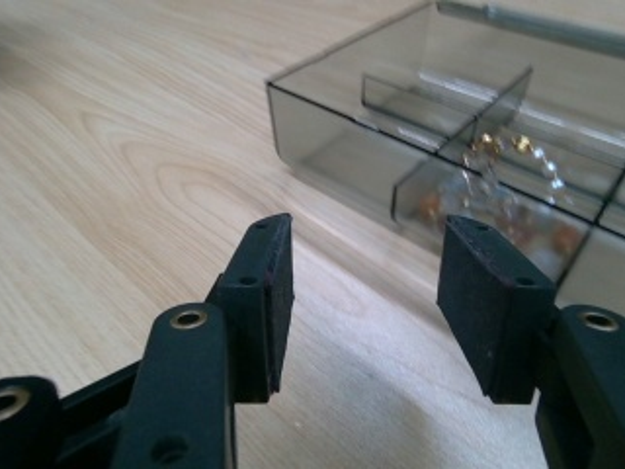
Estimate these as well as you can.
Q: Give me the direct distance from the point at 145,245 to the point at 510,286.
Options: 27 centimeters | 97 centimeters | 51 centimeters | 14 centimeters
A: 14 centimeters
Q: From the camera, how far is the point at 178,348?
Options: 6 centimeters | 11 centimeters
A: 6 centimeters
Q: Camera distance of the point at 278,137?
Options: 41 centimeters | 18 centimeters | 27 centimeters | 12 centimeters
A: 18 centimeters
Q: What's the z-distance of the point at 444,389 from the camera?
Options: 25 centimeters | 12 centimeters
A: 12 centimeters
